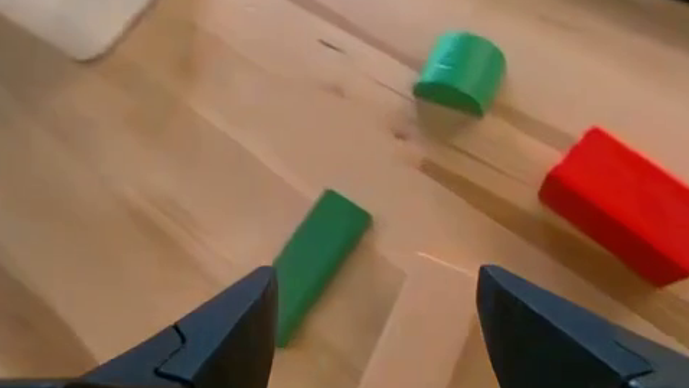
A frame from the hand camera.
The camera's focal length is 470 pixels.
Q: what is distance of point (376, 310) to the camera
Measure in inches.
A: From the viewpoint of this photo, point (376, 310) is 8.5in away.
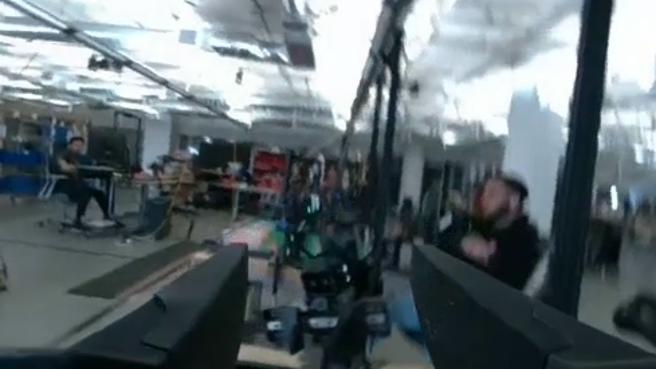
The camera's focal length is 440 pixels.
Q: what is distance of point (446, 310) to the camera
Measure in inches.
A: From the viewpoint of this photo, point (446, 310) is 3.5in away.
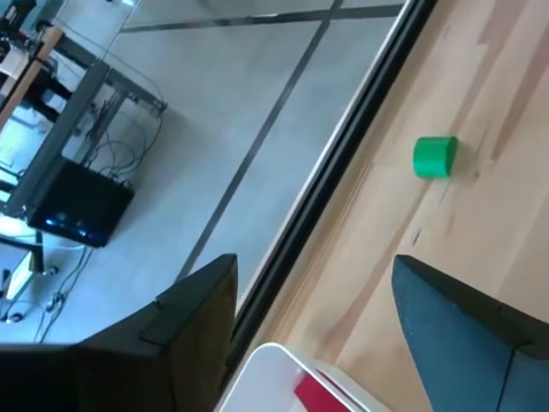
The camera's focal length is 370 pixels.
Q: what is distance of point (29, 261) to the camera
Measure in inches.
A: From the viewpoint of this photo, point (29, 261) is 120.1in away.
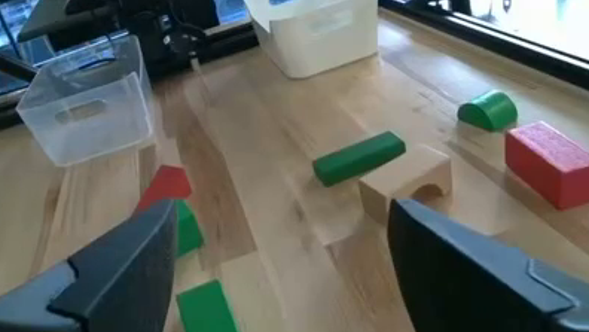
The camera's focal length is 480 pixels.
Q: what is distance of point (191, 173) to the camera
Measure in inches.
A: From the viewpoint of this photo, point (191, 173) is 18.5in away.
